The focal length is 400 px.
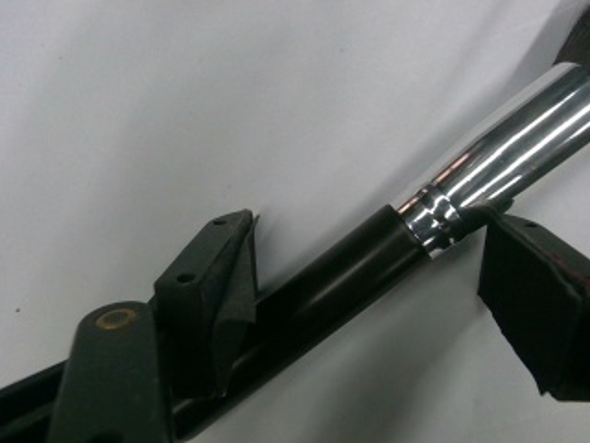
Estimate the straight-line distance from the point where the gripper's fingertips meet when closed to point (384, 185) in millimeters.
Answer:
29

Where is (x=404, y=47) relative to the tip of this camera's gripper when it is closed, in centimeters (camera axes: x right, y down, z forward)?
(2.0, -7.1, 2.9)

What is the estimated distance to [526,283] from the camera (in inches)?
3.05

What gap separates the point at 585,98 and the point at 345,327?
8.8cm

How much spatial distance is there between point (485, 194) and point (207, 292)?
0.221 feet

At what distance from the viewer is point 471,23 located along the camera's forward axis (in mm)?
144

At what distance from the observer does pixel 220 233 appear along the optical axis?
9.1 cm

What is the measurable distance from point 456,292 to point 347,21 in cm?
10.2

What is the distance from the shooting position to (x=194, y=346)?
0.073m

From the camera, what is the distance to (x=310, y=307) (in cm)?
9.6

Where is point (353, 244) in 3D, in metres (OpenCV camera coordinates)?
(0.014, 0.006, 0.097)

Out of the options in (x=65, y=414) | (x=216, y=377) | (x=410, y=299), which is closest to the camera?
(x=65, y=414)

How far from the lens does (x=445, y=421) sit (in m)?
0.122

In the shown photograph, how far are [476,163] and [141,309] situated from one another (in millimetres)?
79

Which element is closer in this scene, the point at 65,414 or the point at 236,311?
the point at 65,414

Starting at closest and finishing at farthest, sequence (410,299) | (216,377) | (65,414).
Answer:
(65,414) < (216,377) < (410,299)

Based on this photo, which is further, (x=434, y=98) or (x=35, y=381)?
(x=434, y=98)

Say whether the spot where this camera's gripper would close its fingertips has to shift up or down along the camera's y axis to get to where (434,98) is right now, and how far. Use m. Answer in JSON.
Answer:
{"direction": "up", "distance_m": 0.051}

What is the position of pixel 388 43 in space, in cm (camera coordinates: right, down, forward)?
(3.4, -6.4, 14.2)

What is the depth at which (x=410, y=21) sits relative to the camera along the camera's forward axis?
0.144m

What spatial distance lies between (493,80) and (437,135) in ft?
0.103

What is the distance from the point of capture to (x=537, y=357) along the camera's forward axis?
7.4cm

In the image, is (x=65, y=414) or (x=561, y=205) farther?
(x=561, y=205)

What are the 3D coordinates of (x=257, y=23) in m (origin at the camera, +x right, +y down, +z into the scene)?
(-0.013, -0.070, 0.143)

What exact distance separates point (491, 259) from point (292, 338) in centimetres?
5.1

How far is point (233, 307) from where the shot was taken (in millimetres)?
80

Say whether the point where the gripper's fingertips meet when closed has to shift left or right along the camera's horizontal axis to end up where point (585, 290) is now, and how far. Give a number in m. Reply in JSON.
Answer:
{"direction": "right", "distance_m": 0.029}
